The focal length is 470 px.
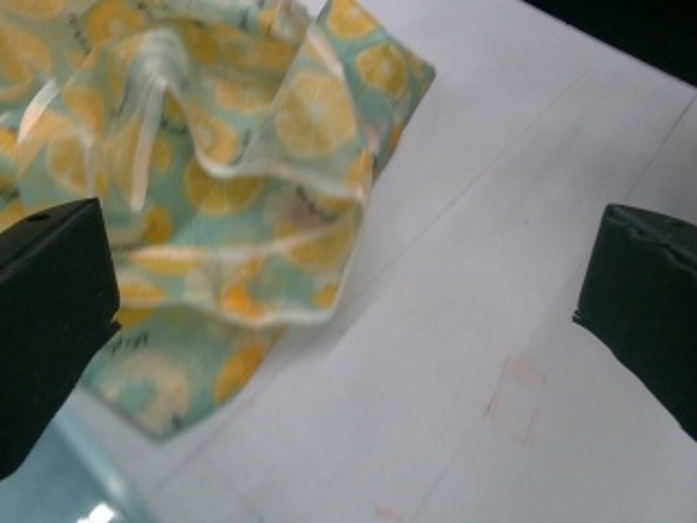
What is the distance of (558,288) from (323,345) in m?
0.158

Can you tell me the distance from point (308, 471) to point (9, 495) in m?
0.126

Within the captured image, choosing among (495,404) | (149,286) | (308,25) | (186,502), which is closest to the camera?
(186,502)

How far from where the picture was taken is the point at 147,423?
0.697 ft

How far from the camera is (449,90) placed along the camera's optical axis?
1.349 ft

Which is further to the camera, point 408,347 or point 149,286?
point 408,347

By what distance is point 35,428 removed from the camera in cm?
6.3

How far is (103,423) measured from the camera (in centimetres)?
20.8

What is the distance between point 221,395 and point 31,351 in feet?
0.571

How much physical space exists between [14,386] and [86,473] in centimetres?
16.9

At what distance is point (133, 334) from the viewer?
23.2cm

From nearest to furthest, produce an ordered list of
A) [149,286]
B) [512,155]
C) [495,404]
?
[149,286] < [495,404] < [512,155]

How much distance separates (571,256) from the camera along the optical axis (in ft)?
1.070

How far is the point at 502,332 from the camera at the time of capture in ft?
0.922

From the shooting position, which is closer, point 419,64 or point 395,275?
point 395,275

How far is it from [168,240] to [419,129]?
8.52 inches

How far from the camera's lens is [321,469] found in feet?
0.717

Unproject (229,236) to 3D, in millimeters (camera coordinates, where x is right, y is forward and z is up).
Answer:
(-65, 253, 14)

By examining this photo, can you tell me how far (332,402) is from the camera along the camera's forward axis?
0.781 feet

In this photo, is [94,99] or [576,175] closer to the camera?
[94,99]

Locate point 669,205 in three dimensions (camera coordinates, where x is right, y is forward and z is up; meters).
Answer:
(0.246, 0.379, 0.043)

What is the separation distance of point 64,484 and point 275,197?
0.570 feet

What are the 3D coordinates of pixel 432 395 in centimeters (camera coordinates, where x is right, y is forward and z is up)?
(4.3, 25.0, -7.0)
